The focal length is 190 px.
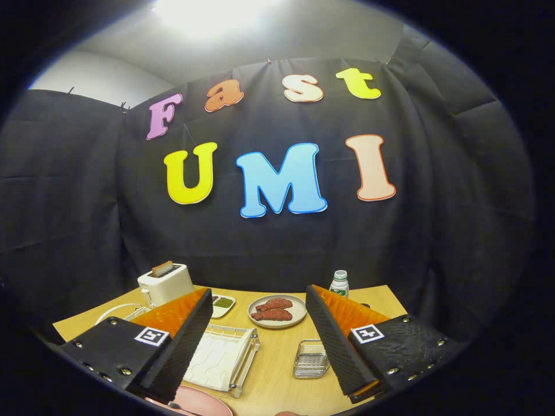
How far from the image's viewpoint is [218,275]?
0.798 metres

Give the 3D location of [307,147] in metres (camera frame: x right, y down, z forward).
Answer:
(0.126, -0.282, 0.731)

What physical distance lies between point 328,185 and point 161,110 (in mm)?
1092

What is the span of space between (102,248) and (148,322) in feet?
3.752

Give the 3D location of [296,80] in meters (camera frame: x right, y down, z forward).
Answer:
(0.109, -0.724, 0.731)

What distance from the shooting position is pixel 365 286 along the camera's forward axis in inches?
26.98

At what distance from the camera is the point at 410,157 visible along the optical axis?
640 millimetres

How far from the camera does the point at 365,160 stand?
0.684m

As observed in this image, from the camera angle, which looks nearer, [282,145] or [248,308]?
[248,308]

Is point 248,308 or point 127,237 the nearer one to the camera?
point 248,308

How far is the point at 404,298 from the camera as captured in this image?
2.107 ft

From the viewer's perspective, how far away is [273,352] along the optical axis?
34.3 cm

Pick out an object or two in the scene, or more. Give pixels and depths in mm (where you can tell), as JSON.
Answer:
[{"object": "white bottle", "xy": [339, 283], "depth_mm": 465}, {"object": "small metal wire basket", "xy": [311, 359]}, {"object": "pink plate", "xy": [203, 403]}, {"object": "wooden table", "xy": [278, 382]}, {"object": "white dish rack", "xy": [221, 357]}]

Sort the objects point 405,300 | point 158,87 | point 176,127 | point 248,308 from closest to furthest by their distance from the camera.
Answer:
point 248,308 < point 405,300 < point 176,127 < point 158,87

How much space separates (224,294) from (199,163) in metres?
0.692

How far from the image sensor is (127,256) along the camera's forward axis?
88.2cm

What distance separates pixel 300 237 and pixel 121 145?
52.10 inches

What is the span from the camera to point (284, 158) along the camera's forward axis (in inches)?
29.50
